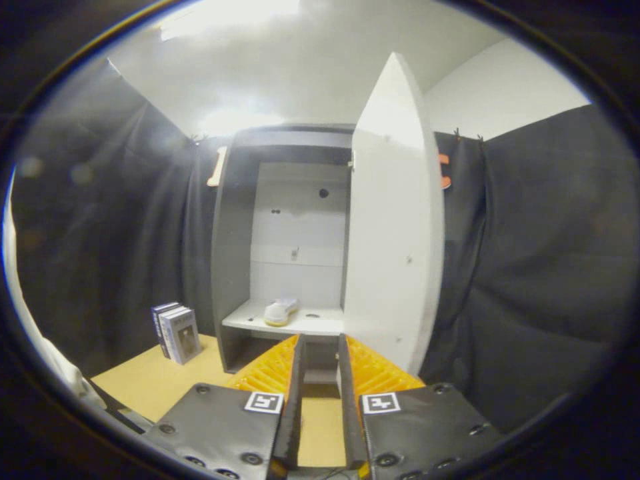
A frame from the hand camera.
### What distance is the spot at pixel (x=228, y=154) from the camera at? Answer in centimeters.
50.8

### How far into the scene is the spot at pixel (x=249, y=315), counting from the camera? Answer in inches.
23.4

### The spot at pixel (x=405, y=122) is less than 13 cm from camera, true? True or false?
false

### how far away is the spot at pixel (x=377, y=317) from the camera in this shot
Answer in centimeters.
27.5

